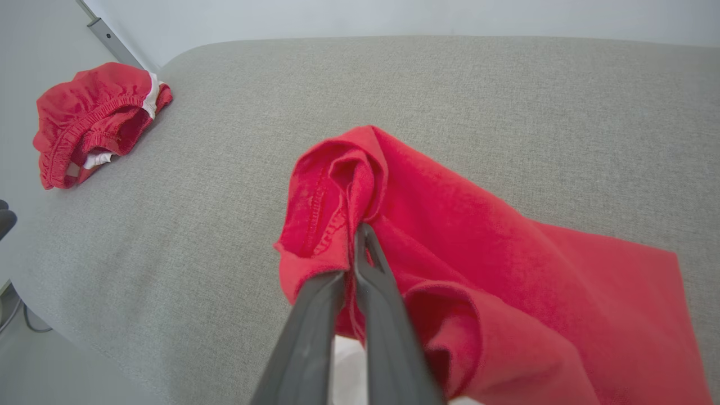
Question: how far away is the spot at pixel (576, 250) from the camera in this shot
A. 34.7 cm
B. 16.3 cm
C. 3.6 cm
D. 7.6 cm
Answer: B

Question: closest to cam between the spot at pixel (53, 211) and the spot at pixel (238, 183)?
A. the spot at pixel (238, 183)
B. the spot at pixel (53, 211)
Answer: A

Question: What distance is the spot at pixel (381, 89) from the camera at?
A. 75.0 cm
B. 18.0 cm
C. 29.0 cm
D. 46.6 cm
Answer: C

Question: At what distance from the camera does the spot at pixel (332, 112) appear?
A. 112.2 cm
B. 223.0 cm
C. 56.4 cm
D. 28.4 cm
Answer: D

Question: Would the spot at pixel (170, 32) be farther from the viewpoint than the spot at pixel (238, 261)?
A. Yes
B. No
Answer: A

